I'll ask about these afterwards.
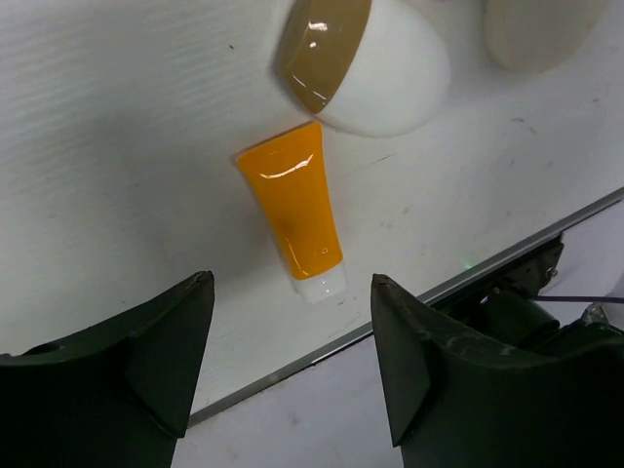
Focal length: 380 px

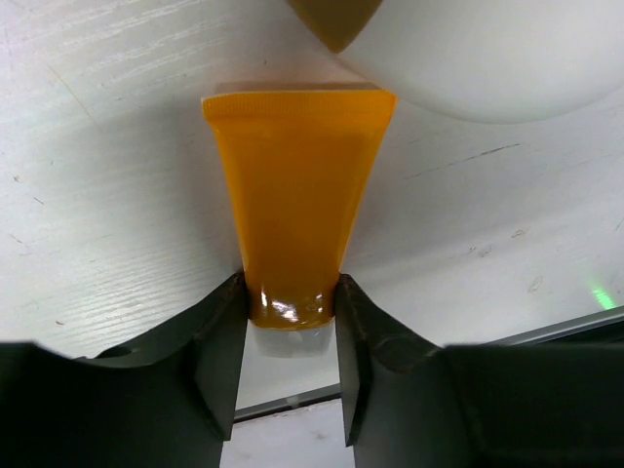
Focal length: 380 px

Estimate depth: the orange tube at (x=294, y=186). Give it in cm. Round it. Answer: 11 centimeters
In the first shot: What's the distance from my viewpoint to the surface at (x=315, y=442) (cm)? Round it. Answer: 42 centimeters
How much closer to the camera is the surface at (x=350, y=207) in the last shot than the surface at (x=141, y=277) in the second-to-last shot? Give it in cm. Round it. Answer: 9 centimeters
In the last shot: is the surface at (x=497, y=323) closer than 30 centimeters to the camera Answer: Yes
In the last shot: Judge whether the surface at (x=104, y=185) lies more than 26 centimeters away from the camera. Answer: No
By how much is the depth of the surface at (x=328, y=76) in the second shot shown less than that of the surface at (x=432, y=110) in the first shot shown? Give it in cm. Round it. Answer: 11 centimeters
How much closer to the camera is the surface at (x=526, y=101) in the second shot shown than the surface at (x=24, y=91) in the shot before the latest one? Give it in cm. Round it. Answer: 5 centimeters
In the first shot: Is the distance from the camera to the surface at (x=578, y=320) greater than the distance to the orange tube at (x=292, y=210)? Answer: Yes
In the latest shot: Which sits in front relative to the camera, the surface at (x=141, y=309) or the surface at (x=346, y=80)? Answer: The surface at (x=346, y=80)
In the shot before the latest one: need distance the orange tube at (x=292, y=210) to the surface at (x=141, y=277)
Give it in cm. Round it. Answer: 9 centimeters
